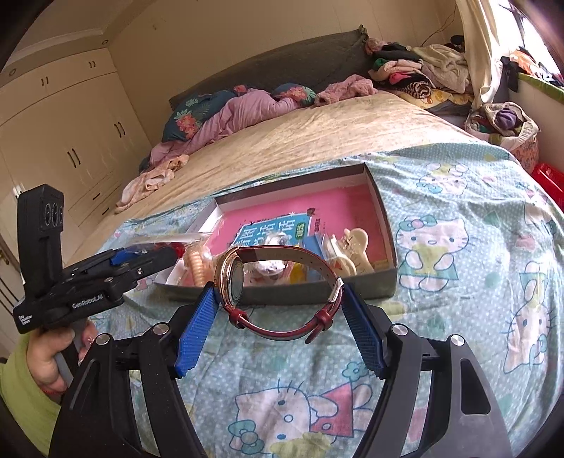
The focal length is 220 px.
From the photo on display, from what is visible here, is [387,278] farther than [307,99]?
No

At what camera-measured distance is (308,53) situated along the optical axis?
56.53 inches

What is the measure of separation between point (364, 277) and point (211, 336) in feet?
0.574

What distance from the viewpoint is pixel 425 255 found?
7.54 inches

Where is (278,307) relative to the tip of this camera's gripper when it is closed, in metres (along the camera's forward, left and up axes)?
(0.090, 0.003, -0.043)

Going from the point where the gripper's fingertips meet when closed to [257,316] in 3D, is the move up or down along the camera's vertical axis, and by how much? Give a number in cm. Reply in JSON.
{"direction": "down", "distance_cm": 5.4}

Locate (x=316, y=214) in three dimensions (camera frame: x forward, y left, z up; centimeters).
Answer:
(32.2, -5.5, 2.6)

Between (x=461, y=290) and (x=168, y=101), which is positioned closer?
(x=461, y=290)

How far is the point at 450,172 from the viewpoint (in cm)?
28.6

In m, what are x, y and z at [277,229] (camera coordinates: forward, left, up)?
(0.319, 0.004, 0.003)

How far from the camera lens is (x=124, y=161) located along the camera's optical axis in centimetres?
206.3

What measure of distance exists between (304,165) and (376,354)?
18.86 inches

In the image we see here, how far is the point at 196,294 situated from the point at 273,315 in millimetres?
96

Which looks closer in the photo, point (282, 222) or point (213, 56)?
point (282, 222)

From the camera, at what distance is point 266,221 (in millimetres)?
352

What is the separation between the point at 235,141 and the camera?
3.702 ft

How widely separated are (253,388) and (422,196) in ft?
1.042

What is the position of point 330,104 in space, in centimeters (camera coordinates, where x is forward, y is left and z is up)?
(115.3, -30.9, 79.1)

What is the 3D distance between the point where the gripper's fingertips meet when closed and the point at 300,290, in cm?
6.7

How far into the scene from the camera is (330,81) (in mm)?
1530

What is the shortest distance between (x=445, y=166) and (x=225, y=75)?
218.0cm

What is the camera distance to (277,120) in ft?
3.965

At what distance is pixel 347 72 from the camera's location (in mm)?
1459

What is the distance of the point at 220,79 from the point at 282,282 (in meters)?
2.263

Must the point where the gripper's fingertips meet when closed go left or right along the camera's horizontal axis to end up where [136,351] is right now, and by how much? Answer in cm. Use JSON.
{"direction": "left", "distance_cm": 5.3}

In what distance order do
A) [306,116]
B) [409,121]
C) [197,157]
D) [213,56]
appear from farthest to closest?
1. [213,56]
2. [197,157]
3. [306,116]
4. [409,121]

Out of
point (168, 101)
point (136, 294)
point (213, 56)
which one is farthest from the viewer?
point (168, 101)
